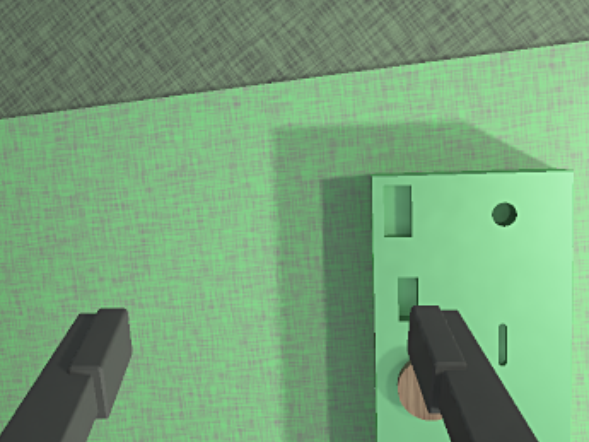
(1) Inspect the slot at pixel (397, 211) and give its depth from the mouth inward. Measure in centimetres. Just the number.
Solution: 0.9
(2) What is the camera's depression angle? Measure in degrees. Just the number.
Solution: 80
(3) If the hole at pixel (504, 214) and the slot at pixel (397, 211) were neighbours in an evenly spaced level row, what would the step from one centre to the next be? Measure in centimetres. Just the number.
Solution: 5.5
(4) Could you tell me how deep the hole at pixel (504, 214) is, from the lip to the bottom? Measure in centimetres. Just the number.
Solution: 1.6
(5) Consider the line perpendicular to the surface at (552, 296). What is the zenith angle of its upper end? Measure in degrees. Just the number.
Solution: 0
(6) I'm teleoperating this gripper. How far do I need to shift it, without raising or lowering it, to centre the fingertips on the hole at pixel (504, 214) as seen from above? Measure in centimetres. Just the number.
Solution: 9.2
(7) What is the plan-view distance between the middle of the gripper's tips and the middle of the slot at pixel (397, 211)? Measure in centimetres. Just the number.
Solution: 3.7
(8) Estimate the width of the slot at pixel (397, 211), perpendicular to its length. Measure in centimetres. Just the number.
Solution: 1.5
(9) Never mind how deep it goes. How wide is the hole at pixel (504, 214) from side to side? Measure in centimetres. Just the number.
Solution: 1.3
